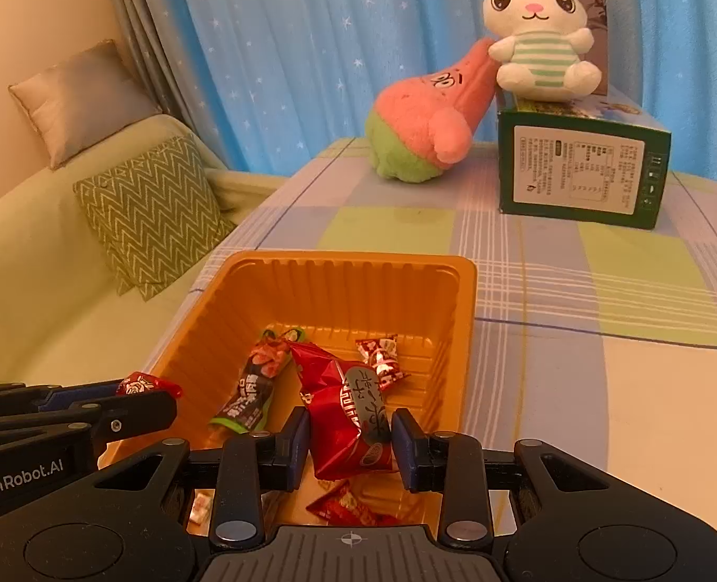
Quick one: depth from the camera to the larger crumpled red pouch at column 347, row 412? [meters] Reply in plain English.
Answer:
The larger crumpled red pouch at column 347, row 412 lies at roughly 0.133 m from the camera.
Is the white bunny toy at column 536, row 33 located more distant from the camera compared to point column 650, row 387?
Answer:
Yes
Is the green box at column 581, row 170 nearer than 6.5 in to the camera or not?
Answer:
No
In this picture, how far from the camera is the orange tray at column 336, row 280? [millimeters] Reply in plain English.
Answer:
In camera coordinates, the orange tray at column 336, row 280 has a depth of 324 mm.
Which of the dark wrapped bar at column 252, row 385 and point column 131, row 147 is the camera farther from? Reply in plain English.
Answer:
Out of the dark wrapped bar at column 252, row 385 and point column 131, row 147, the one further from the camera is point column 131, row 147.
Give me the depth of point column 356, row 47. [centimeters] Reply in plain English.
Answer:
The camera sees point column 356, row 47 at a depth of 78.1 cm.
